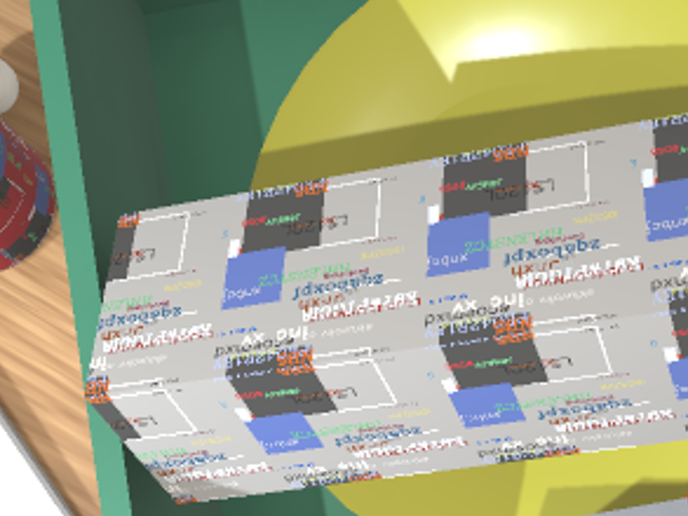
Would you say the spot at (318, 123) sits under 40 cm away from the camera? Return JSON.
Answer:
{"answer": false}
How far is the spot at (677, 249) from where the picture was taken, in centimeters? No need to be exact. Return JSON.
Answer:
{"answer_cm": 40}
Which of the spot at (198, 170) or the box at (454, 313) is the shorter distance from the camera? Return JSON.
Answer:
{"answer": "box at (454, 313)"}
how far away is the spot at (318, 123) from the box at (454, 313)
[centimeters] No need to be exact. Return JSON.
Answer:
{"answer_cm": 19}
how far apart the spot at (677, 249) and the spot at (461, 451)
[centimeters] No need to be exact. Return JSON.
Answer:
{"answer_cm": 10}
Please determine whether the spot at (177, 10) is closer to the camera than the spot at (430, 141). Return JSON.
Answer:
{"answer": false}
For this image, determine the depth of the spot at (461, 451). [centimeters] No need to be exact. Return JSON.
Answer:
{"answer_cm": 45}
